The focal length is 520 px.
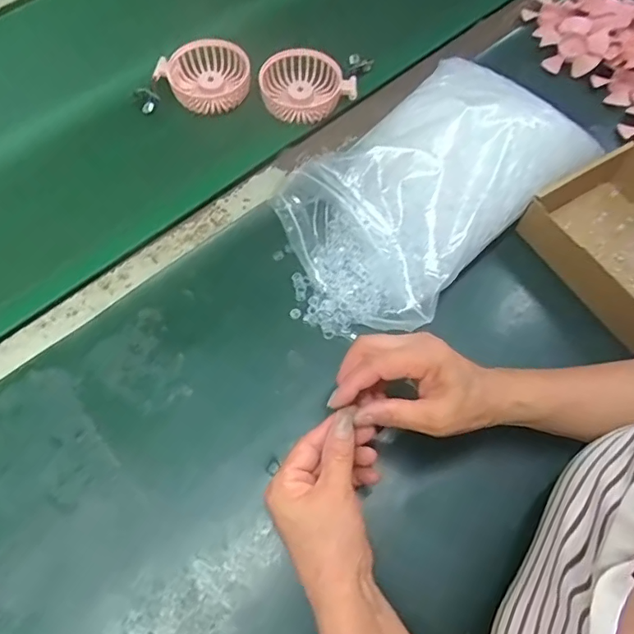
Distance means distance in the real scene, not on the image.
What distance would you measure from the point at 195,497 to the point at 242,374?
107 millimetres

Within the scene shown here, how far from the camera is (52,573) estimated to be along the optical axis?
0.37 m

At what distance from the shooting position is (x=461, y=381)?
35.8 centimetres

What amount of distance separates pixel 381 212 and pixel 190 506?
282 mm

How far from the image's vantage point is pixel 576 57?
2.000 ft

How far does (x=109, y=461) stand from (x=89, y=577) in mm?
82

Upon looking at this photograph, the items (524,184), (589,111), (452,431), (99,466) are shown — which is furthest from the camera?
(589,111)

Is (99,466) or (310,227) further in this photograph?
(310,227)

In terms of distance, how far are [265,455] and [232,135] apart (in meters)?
0.40

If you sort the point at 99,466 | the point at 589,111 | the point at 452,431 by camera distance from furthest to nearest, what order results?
the point at 589,111
the point at 99,466
the point at 452,431

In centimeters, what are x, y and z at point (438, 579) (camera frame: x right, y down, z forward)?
(9.4, 20.3, 39.9)

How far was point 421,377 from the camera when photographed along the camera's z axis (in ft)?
1.17

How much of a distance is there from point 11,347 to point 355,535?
336mm

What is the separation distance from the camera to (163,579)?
375 mm

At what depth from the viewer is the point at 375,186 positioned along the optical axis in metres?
0.43

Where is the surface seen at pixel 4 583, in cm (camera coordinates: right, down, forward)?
(-22.4, 19.1, 36.9)

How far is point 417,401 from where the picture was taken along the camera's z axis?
0.36m

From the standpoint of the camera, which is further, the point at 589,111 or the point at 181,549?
the point at 589,111

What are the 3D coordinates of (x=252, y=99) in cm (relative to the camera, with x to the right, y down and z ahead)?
(-7.3, -24.5, 58.2)

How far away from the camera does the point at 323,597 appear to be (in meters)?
0.32

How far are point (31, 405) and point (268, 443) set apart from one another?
0.639ft

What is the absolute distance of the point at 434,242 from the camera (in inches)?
16.42
